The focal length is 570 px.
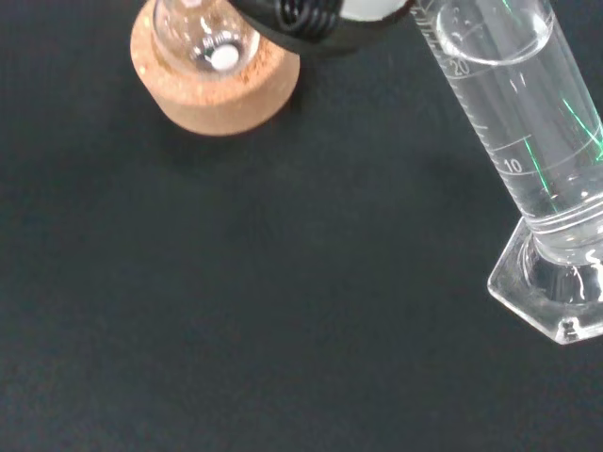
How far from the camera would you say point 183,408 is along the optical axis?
0.823 feet

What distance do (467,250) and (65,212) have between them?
195 millimetres

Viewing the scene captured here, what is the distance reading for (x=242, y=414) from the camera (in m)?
0.247

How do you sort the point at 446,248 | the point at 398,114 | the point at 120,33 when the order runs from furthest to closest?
1. the point at 120,33
2. the point at 398,114
3. the point at 446,248

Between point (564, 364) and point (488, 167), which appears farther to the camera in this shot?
point (488, 167)

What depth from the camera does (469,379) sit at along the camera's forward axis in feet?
0.790

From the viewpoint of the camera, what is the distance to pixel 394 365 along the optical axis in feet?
0.808

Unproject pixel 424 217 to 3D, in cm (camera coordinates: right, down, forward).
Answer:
(5.5, -0.4, 26.5)

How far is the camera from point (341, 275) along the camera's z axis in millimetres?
262

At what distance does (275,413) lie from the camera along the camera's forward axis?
246 mm

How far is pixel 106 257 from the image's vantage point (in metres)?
0.278

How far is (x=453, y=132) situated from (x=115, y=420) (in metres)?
0.203

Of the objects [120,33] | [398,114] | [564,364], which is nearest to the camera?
[564,364]

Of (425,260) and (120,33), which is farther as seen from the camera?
(120,33)

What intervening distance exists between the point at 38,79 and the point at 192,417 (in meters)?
0.201

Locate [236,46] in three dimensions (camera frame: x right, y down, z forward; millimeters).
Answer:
(-31, -83, 265)

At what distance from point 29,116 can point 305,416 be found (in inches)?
8.38

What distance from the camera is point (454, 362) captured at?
24.4cm

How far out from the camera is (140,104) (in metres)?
0.304

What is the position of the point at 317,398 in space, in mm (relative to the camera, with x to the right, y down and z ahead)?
(6, 73, 245)

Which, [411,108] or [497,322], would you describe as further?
[411,108]

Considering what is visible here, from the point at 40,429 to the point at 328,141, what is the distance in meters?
0.185

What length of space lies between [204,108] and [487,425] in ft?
0.602
